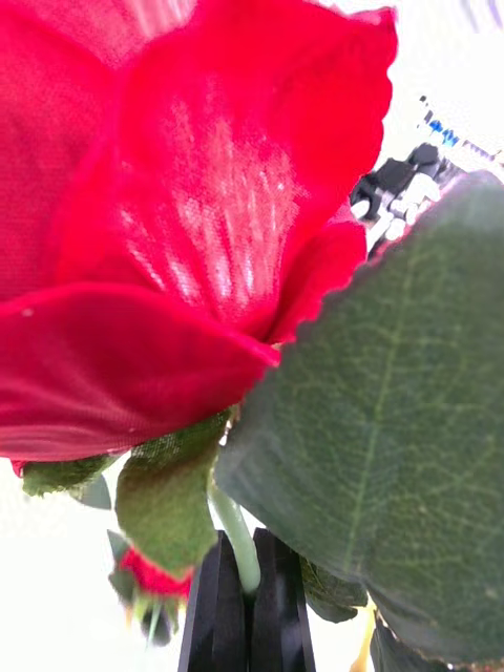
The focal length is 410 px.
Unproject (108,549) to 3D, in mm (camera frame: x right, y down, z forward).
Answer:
(-144, 218, 416)

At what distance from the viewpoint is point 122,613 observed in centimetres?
38.1

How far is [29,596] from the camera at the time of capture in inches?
13.77

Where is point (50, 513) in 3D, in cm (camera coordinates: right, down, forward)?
(-20.0, 17.9, 41.0)

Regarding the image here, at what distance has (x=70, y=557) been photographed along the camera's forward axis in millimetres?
392

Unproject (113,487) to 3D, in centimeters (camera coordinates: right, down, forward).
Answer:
(-15.8, 17.6, 47.6)

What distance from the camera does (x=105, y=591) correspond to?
0.386 meters

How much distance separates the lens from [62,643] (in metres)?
0.340

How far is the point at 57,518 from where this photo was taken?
0.411 metres

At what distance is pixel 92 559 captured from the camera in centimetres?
40.1

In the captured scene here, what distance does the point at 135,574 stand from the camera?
1.362 feet

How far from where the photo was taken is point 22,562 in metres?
0.365

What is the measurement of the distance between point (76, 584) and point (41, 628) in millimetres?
42

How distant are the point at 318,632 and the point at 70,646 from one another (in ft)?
0.947
